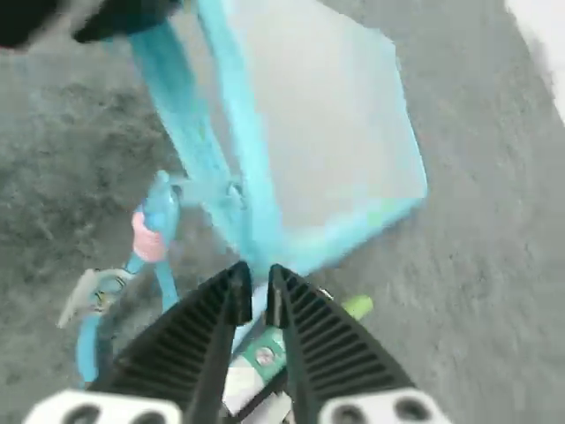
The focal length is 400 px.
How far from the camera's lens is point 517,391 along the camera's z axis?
0.977 ft

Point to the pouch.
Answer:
[308,124]

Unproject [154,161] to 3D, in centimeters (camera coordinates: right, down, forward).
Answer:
(-7.6, -2.8, 22.1)

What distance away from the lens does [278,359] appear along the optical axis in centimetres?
21.0

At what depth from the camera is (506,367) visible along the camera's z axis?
0.975ft

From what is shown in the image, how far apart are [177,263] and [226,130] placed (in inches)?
3.32

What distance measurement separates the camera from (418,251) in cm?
28.4

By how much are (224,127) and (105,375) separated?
0.181 metres

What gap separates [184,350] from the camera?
9.1cm

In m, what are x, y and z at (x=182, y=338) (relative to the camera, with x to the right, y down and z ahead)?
(-0.026, 0.030, 0.095)

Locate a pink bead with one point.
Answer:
(149, 238)

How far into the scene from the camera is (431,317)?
27.8 cm

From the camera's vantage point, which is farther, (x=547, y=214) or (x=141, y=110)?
(x=547, y=214)

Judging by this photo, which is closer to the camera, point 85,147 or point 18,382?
point 18,382

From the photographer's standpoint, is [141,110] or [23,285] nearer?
[23,285]

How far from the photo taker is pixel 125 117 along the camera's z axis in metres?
0.219

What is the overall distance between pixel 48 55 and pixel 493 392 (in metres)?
0.354

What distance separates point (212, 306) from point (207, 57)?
7.31 inches

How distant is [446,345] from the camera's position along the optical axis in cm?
27.8
